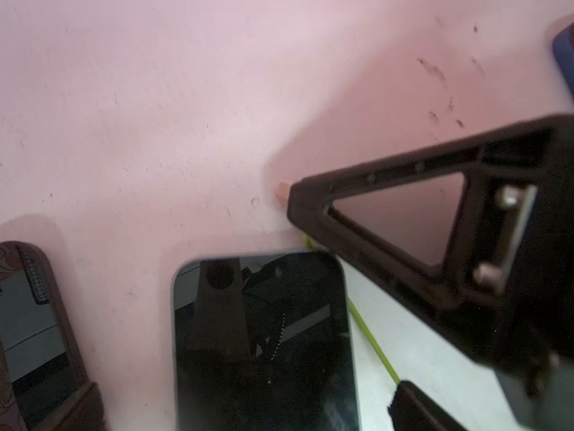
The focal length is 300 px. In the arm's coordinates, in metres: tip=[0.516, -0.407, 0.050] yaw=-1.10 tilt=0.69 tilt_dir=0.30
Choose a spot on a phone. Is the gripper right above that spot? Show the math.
Phone: pixel (265, 377)
Going straight down, the gripper lands at: (237, 380)
Error right in the image: about 0.012 m
Error up in the image: about 0.001 m
Image right, in the arm's axes = (cos(yaw), sin(yaw)) = (cos(-1.10), sin(-1.10)) = (0.454, -0.891)
Image up, in the arm's axes = (-sin(yaw), cos(yaw)) = (0.891, 0.454)
Move = error right * image right + error up * image up = 0.012 * (0.454, -0.891) + 0.001 * (0.891, 0.454) = (0.006, -0.010) m
Goal = tip + move = (0.516, -0.407) + (0.006, -0.010) = (0.522, -0.417) m
Distance to move = sqrt(0.006^2 + (-0.010)^2) = 0.012 m
Lined up (within 0.02 m)? 0.012 < 0.02, so yes
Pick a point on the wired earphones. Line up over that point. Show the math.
Wired earphones: pixel (374, 339)
Going straight down, the gripper lands at: (237, 380)
Error right in the image: about 0.061 m
Error up in the image: about 0.014 m
Image right, in the arm's axes = (cos(yaw), sin(yaw)) = (cos(-1.10), sin(-1.10)) = (0.454, -0.891)
Image up, in the arm's axes = (-sin(yaw), cos(yaw)) = (0.891, 0.454)
Move = error right * image right + error up * image up = 0.061 * (0.454, -0.891) + 0.014 * (0.891, 0.454) = (0.040, -0.048) m
Goal = tip + move = (0.516, -0.407) + (0.040, -0.048) = (0.556, -0.455) m
Distance to move = sqrt(0.040^2 + (-0.048)^2) = 0.062 m
Lined up already (within 0.02 m)? 0.062 >= 0.02, so no
